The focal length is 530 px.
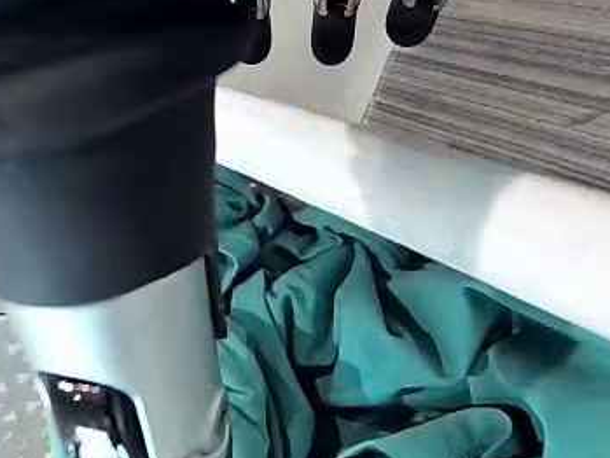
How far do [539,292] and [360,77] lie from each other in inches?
25.25

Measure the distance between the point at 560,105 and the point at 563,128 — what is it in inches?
1.16

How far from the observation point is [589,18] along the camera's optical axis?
2.155 feet

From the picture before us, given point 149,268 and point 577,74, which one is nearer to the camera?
point 149,268

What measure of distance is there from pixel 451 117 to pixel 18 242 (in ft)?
2.47

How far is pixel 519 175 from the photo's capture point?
12.3 cm

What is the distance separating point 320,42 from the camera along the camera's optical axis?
0.14 metres

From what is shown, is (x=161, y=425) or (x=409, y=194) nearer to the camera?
(x=161, y=425)

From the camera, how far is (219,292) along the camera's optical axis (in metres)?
0.07

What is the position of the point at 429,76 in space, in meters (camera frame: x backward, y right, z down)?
(-0.779, 0.180, -0.225)

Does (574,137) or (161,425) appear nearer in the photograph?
(161,425)

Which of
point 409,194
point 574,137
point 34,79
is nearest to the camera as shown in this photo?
point 34,79

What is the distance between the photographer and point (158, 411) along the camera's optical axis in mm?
63

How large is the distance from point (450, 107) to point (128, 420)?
0.75 m

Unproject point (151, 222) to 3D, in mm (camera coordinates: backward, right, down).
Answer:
(-55, -16, -1)

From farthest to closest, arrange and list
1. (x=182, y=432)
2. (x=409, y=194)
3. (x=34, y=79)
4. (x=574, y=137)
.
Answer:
1. (x=574, y=137)
2. (x=409, y=194)
3. (x=182, y=432)
4. (x=34, y=79)

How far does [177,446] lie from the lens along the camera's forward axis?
0.07 metres

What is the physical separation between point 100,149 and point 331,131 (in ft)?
0.34

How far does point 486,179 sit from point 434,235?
21 millimetres

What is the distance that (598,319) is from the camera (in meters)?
0.12

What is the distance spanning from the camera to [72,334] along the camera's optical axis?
55mm

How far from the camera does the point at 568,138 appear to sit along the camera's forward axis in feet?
2.15

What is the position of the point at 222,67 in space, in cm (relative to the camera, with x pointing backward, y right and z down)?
(-5.6, -0.9, -1.8)
